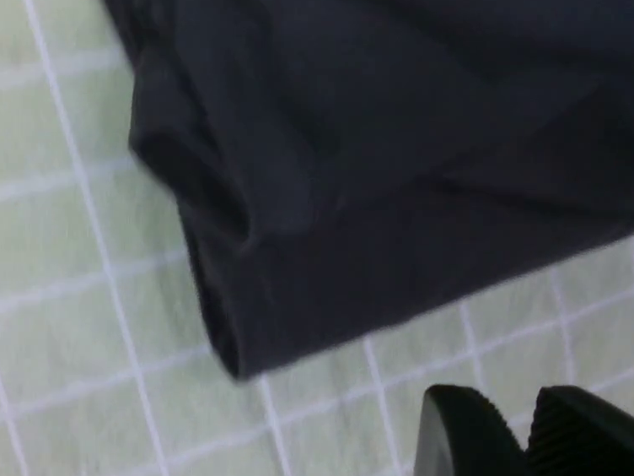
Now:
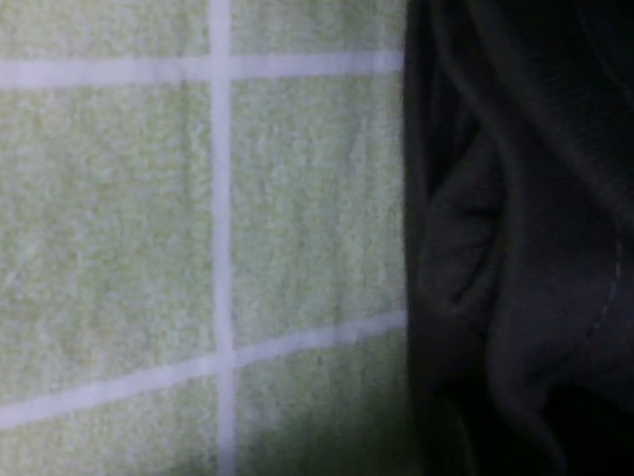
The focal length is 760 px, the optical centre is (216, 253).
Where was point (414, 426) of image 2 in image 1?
on the gripper
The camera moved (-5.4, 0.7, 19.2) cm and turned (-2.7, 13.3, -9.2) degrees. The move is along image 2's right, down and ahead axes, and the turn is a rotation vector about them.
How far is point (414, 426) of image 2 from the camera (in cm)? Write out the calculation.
Match in image 1: it moves with the camera, so can't triangulate
Depth by eye ≈ 10.1 cm
